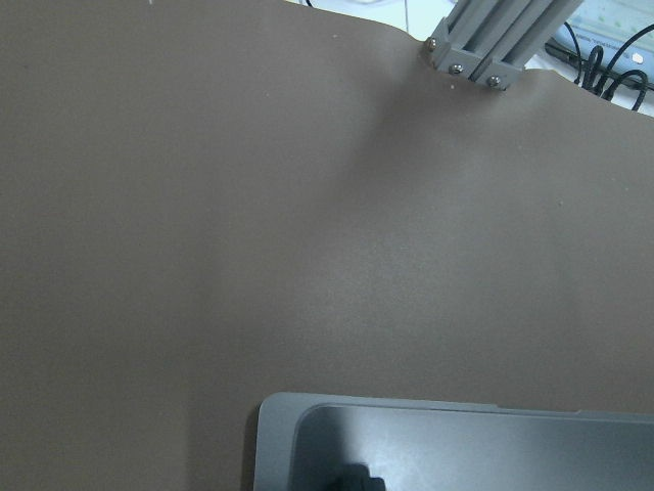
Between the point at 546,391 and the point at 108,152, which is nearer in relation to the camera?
the point at 108,152

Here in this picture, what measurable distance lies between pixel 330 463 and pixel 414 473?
4.2 cm

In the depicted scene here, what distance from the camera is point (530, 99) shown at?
14.78 inches

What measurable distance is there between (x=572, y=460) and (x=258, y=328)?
7.14 inches

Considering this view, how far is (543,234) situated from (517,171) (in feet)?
0.17

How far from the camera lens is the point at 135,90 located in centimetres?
27.0

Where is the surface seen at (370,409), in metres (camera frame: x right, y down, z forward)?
(0.021, 0.078, 0.230)

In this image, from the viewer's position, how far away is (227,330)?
0.23 metres

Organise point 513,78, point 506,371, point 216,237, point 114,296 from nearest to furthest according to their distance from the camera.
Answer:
1. point 114,296
2. point 216,237
3. point 506,371
4. point 513,78

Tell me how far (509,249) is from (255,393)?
0.19 meters

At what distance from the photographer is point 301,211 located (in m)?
0.27

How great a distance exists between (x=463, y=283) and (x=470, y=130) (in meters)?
0.12

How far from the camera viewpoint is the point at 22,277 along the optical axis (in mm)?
213

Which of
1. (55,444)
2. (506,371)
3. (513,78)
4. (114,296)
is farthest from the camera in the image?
(513,78)

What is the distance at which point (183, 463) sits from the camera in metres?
0.20

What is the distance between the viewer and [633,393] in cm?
29.5

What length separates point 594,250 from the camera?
33.5cm

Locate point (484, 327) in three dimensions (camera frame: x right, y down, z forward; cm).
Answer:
(9.3, 4.7, 28.0)

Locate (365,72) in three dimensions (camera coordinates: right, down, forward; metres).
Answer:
(0.026, -0.123, 0.333)

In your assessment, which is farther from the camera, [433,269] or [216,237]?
[433,269]

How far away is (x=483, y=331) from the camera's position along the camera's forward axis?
0.28 meters

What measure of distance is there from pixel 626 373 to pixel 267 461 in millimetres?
236
